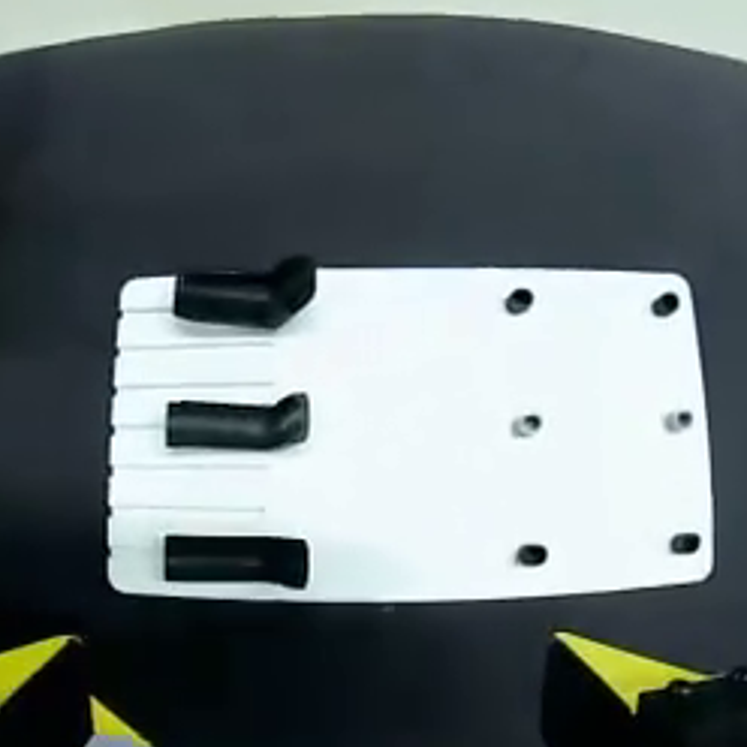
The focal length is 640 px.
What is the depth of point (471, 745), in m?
0.275
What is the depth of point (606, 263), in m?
0.307
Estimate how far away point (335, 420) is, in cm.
29.5
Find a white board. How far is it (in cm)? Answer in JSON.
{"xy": [483, 429], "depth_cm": 29.2}
